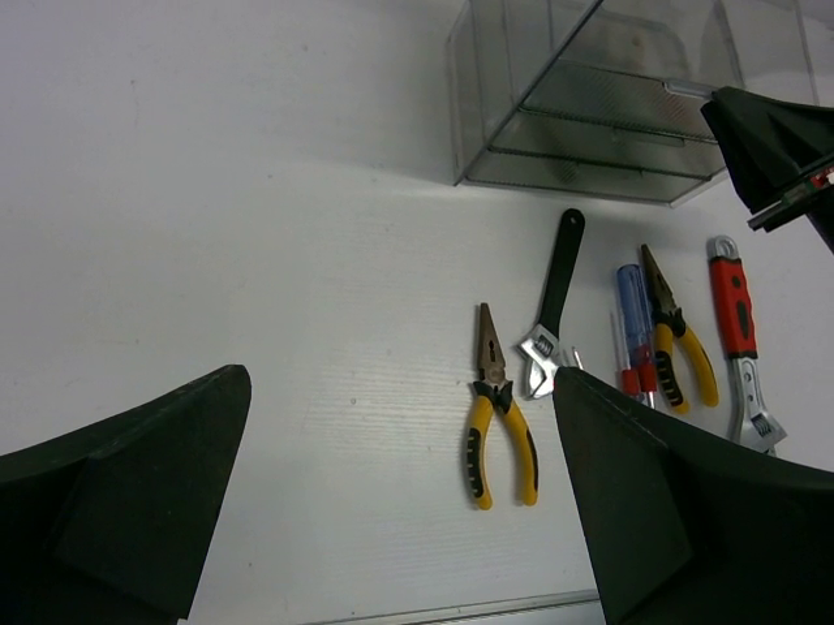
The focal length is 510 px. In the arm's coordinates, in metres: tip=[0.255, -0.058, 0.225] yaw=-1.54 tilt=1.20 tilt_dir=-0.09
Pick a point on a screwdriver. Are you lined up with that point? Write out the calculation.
Screwdriver: pixel (635, 306)
Spot straight below the gripper: (312, 433)
Gap right in the image ≈ 0.282 m
Gap up in the image ≈ 0.119 m
Image right, in the arm's axes = (cos(yaw), sin(yaw)) = (cos(-1.54), sin(-1.54)) = (0.031, -1.000)
Image up, in the arm's axes = (-sin(yaw), cos(yaw)) = (1.000, 0.031)
Move = gap right × image right + gap up × image up = 0.282 × (0.031, -1.000) + 0.119 × (1.000, 0.031) = (0.128, -0.278) m
Goal = tip + move = (0.255, -0.058) + (0.128, -0.278) = (0.383, -0.336) m
Length of the move = √(0.128² + (-0.278)²) = 0.306 m
Lined up (within 0.02 m)? 0.306 ≥ 0.02, so no
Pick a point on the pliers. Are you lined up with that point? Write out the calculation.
Pliers: pixel (493, 389)
Spot straight below the gripper: (312, 433)
Gap right in the image ≈ 0.136 m
Gap up in the image ≈ 0.036 m
Image right, in the arm's axes = (cos(yaw), sin(yaw)) = (cos(-1.54), sin(-1.54)) = (0.031, -1.000)
Image up, in the arm's axes = (-sin(yaw), cos(yaw)) = (1.000, 0.031)
Move = gap right × image right + gap up × image up = 0.136 × (0.031, -1.000) + 0.036 × (1.000, 0.031) = (0.040, -0.135) m
Goal = tip + move = (0.255, -0.058) + (0.040, -0.135) = (0.295, -0.193) m
Length of the move = √(0.040² + (-0.135)²) = 0.141 m
Lined up (within 0.02 m)? 0.141 ≥ 0.02, so no
